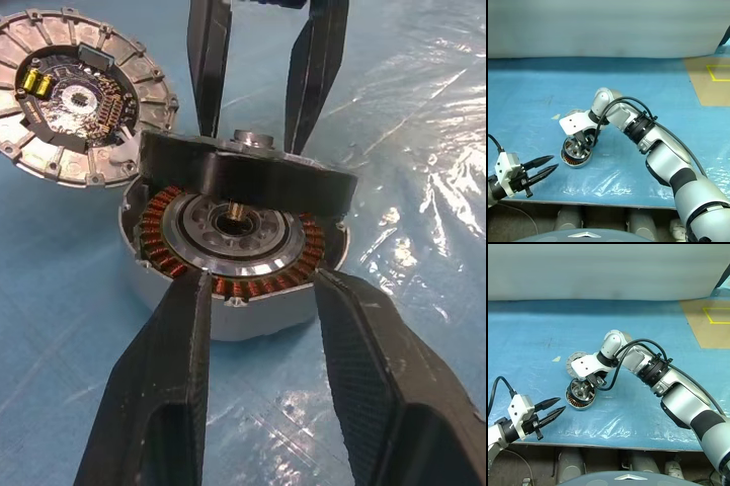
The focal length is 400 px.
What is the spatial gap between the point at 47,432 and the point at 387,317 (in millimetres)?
127

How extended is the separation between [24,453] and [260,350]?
0.094 meters

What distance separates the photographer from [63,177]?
161 mm

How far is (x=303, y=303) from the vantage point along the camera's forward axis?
150 mm

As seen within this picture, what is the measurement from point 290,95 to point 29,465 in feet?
0.547

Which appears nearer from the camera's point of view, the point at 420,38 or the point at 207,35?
the point at 207,35

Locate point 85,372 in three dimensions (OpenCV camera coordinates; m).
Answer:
(-0.062, 0.051, 0.153)

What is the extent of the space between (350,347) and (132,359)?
3.9cm

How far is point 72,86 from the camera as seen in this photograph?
0.178 meters

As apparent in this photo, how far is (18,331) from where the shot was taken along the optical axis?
0.161 metres

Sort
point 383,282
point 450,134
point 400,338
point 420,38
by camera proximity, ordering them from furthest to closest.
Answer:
point 420,38 > point 450,134 > point 383,282 > point 400,338

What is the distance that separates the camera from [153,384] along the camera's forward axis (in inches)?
2.33

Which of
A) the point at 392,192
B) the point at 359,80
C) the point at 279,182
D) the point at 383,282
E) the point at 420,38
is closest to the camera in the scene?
the point at 279,182

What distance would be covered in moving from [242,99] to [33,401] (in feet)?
0.814

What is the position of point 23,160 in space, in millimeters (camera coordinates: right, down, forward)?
(-88, -33, 155)

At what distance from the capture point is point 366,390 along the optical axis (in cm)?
6.7

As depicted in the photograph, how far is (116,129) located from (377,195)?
0.509ft

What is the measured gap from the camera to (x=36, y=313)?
0.167m

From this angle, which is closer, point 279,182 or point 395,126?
point 279,182

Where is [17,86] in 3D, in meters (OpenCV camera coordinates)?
(-0.096, -0.067, 0.165)

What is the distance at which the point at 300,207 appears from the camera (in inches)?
4.93

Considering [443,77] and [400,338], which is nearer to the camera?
[400,338]

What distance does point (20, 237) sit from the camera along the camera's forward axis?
194 mm
